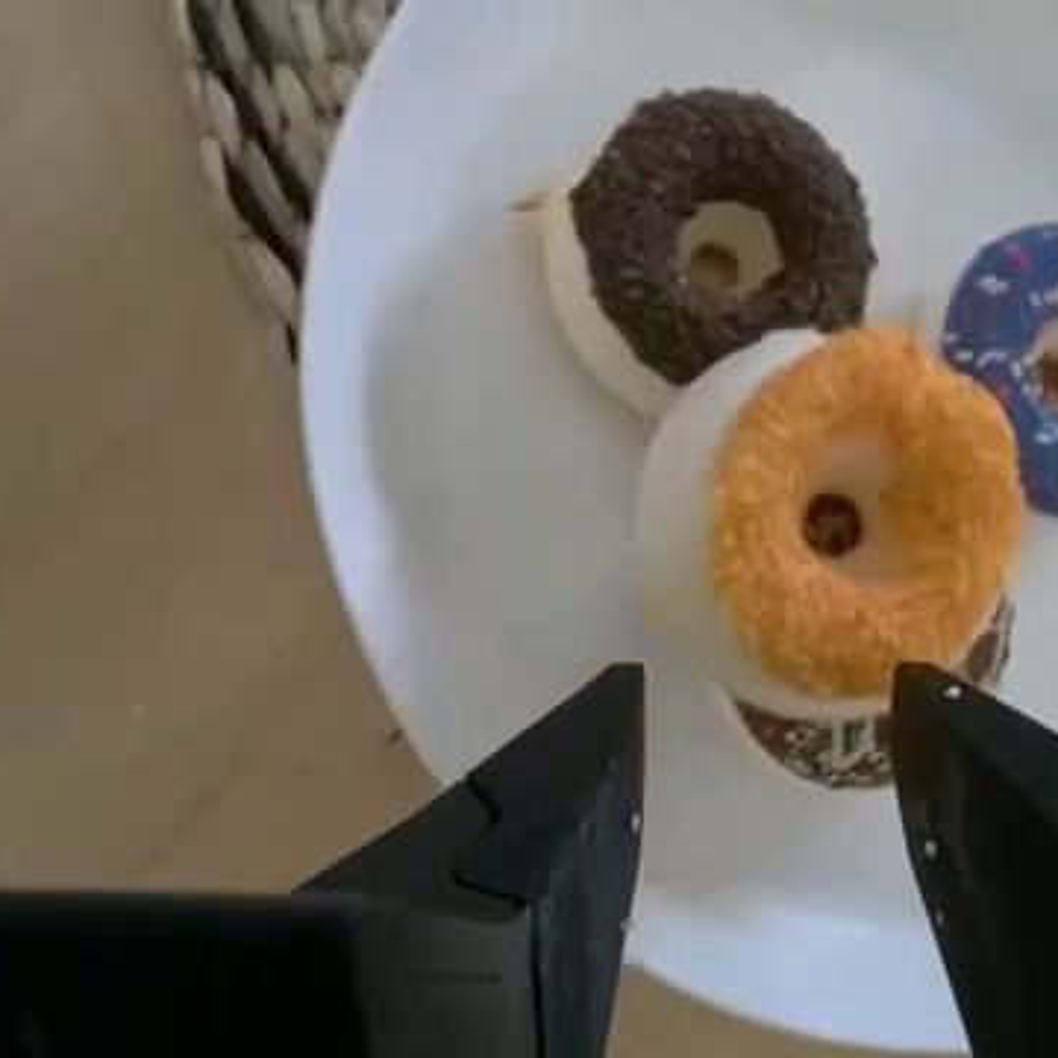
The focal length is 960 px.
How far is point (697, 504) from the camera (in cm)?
11.5
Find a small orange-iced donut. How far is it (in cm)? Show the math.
Pixel: (830, 495)
Endpoints: (712, 675), (940, 365)
Span in pixels = √((940 - 712)² + (675 - 365)²) = 385 px
Physical span ≈ 4.7 cm
Depth = focal length · physical span / span in pixels = 960 · 4.7 / 385 = 11.7 cm
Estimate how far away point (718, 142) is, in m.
0.14
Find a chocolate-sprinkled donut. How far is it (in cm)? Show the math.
Pixel: (706, 230)
Endpoints: (552, 302), (844, 169)
Span in pixels = √((844 - 552)² + (302 - 169)²) = 321 px
Physical span ≈ 4.6 cm
Depth = focal length · physical span / span in pixels = 960 · 4.6 / 321 = 13.8 cm
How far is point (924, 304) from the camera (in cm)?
16.4
